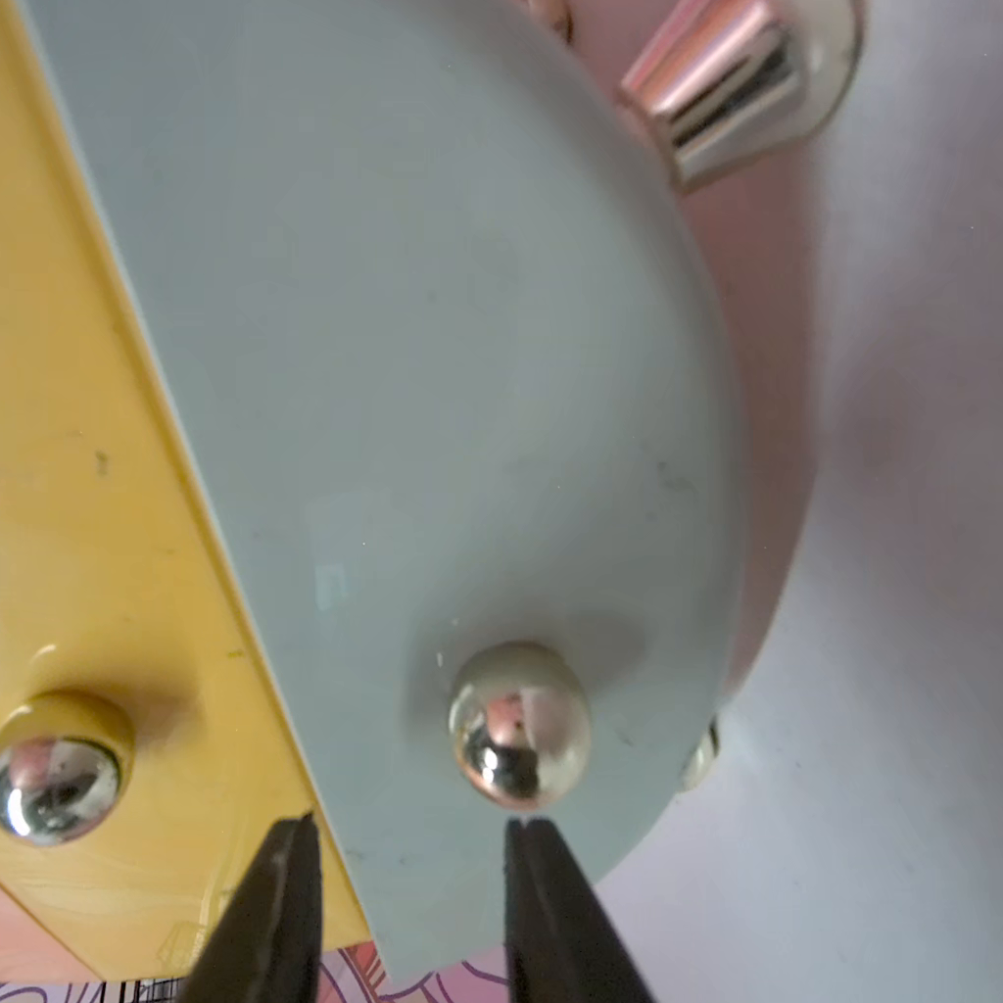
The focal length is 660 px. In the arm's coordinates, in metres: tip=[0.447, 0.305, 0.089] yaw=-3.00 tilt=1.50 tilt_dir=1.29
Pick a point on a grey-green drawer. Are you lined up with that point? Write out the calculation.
Grey-green drawer: at (411, 305)
Spot straight below the gripper: (993, 763)
Gap right in the image: about -0.069 m
Gap up in the image: about 0.021 m
Image right, in the arm's axes = (cos(yaw), sin(yaw)) = (cos(-3.00), sin(-3.00)) = (-0.990, -0.141)
Image up, in the arm's axes = (-sin(yaw), cos(yaw)) = (0.141, -0.990)
Move = gap right * image right + gap up * image up = -0.069 * (-0.990, -0.141) + 0.021 * (0.141, -0.990) = (0.071, -0.011) m
New position = tip + move = (0.447, 0.305) + (0.071, -0.011) = (0.518, 0.294) m
Distance to move = sqrt(0.071^2 + (-0.011)^2) = 0.072 m
Lined up (within 0.02 m)? 0.072 >= 0.02, so no
